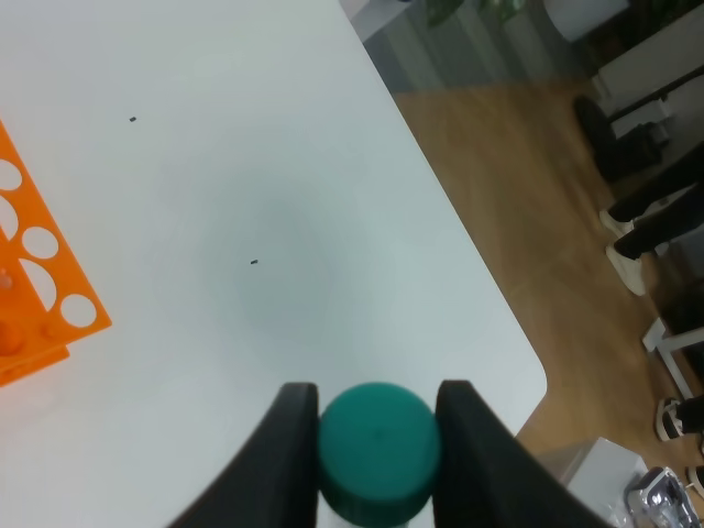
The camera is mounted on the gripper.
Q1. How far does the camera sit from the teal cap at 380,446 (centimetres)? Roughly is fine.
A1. 10

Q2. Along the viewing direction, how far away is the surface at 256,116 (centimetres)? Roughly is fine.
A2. 55

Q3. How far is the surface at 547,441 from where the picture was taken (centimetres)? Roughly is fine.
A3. 204

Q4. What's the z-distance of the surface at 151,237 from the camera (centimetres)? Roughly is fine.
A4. 43

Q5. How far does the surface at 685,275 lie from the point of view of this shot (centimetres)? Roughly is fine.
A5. 384

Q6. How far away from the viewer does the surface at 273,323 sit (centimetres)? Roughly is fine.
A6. 47

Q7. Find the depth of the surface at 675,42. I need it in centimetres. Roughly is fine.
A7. 388

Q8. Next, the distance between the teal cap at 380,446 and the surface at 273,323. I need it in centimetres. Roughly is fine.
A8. 37

